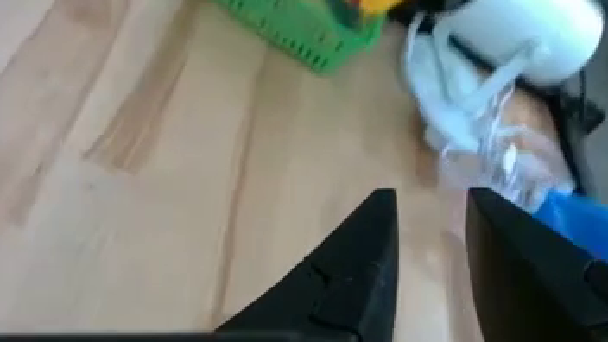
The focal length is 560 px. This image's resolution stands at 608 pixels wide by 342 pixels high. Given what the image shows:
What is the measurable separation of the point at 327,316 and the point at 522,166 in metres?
0.510

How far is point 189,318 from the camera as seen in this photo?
309mm

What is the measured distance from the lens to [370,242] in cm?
8.1

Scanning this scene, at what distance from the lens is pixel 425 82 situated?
511 mm

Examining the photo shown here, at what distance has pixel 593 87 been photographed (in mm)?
2960

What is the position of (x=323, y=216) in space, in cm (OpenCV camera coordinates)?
(1.5, 3.0, 38.7)

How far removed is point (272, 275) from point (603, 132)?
286.1 centimetres

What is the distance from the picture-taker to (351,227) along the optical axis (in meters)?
0.088

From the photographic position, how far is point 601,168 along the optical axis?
250.6cm

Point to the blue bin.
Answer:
[593,242]

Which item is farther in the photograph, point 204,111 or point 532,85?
point 532,85

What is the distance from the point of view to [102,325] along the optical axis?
288mm

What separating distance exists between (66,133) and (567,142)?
50.1 cm

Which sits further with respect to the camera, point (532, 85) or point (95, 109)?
point (532, 85)

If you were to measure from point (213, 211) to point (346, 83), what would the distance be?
182 mm

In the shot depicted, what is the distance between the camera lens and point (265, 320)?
0.208 ft

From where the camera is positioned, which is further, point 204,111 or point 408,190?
point 408,190

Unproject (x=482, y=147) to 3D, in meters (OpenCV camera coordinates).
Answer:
(0.141, -0.018, 0.430)
